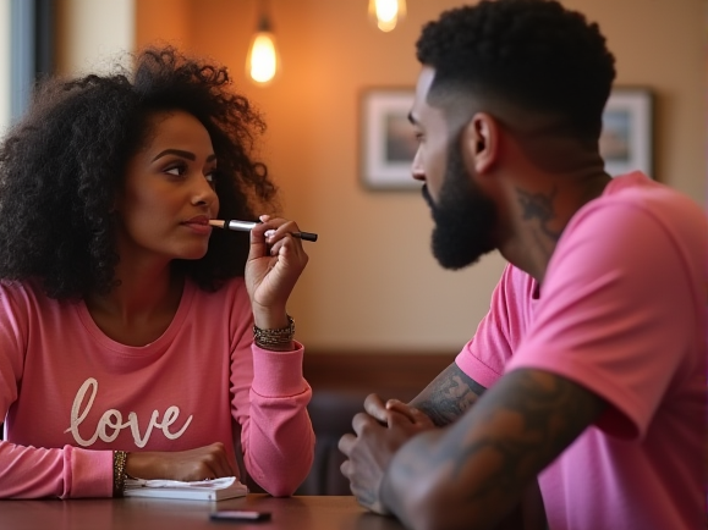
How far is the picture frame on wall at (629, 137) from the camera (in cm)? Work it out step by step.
Edges: (627, 87), (625, 173)
True size across the line of sight ≈ 35.2 cm
Size in the image = sqrt((627 - 625)^2 + (173 - 87)^2) = 86 px
Focal length ≈ 1080 px
Depth = focal length * true size / size in the image = 1080 * 35.2 / 86 = 442.0 cm
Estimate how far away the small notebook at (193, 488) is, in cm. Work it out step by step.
Edges: (123, 491), (247, 488)
True size across the line of sight ≈ 17.7 cm
Size in the image = sqrt((247 - 123)^2 + (491 - 488)^2) = 124 px
Depth = focal length * true size / size in the image = 1080 * 17.7 / 124 = 154.2 cm
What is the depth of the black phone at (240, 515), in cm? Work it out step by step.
Edges: (209, 515), (271, 517)
True size across the line of sight ≈ 7.8 cm
Size in the image = sqrt((271 - 209)^2 + (517 - 515)^2) = 62 px
Depth = focal length * true size / size in the image = 1080 * 7.8 / 62 = 135.9 cm
